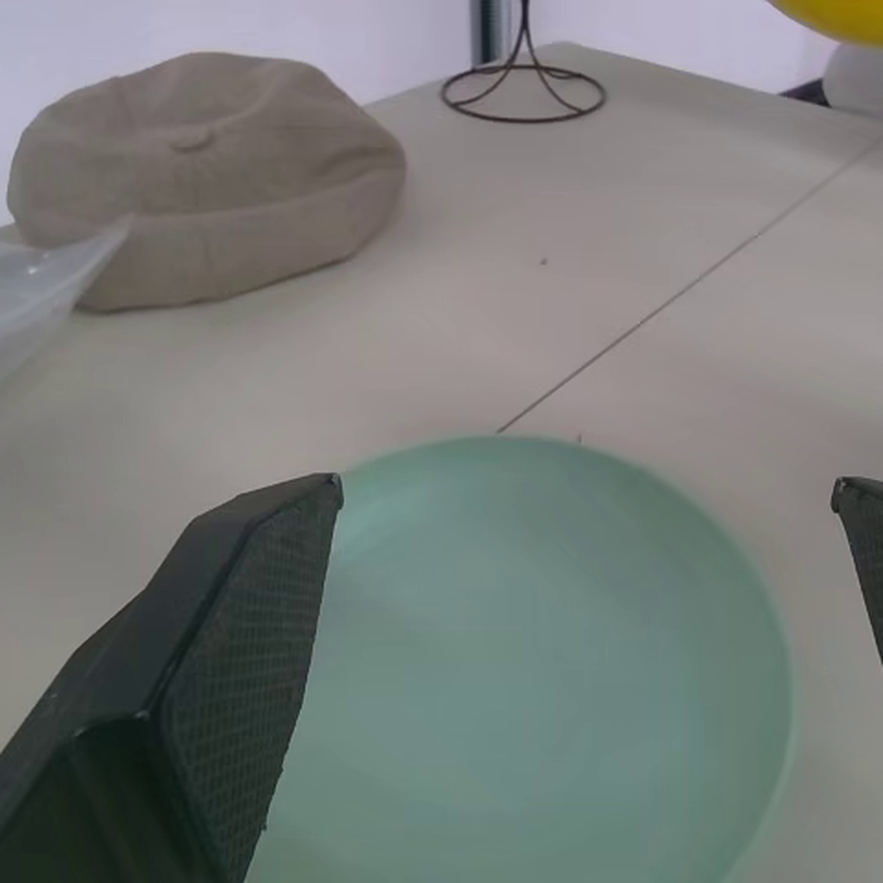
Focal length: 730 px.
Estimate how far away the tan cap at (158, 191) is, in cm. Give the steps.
Actual size ≈ 22.9 cm
Opposite edges: (22, 235), (377, 122)
Apparent size = √((377 - 22)² + (235 - 122)²) = 373 px
Depth = focal length × actual size / apparent size = 730 × 22.9 / 373 = 44.8 cm
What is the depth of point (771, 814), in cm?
19.8
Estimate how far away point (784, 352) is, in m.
0.385
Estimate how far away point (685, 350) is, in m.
0.388
